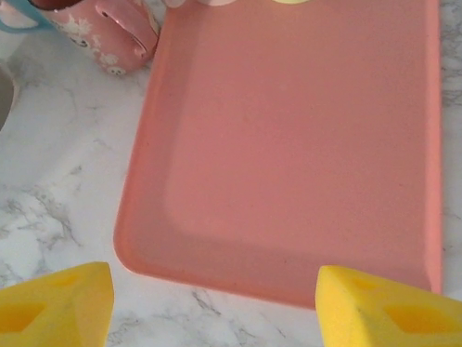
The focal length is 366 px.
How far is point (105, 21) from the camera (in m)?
0.321
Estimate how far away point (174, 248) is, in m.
0.327
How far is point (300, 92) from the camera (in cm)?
34.5
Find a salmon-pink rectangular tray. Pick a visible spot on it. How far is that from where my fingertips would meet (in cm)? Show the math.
Where the fingertips would meet: at (215, 282), depth ≈ 9.3 cm
Salmon-pink rectangular tray: at (305, 128), depth ≈ 33.2 cm
Forward = object depth - fingertip depth = 33.2 - 9.3 = 23.9 cm
Right of the fingertips ≈ 8.4 cm
Down from the fingertips ≈ -4.7 cm
Total distance = √(forward² + right² + down²) = √(23.9² + 8.4² + (-4.7)²) = 25.8 cm
